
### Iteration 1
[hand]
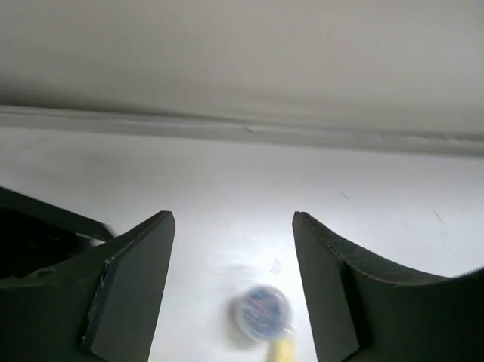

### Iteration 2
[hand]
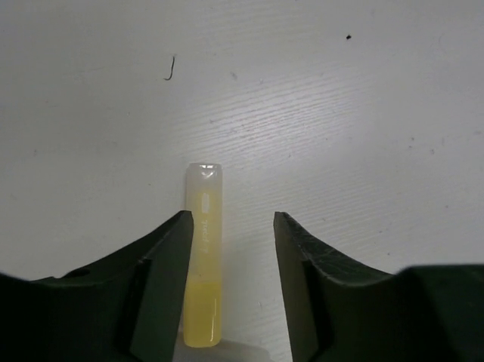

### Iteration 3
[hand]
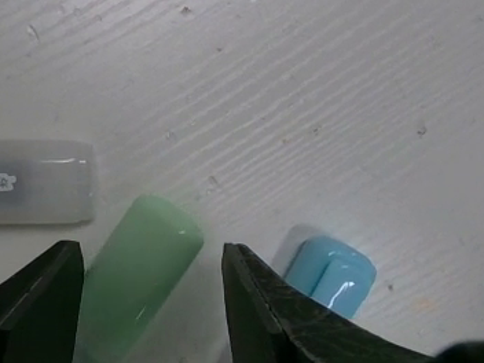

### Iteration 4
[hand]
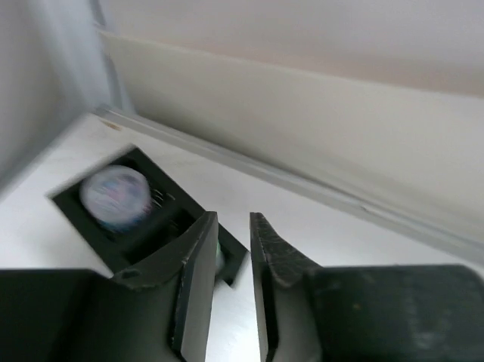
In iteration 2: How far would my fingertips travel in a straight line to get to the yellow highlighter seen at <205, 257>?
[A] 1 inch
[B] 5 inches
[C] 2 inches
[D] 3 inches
C

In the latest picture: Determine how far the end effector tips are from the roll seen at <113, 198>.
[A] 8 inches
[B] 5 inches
A

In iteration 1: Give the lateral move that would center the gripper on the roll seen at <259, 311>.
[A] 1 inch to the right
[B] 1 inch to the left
A

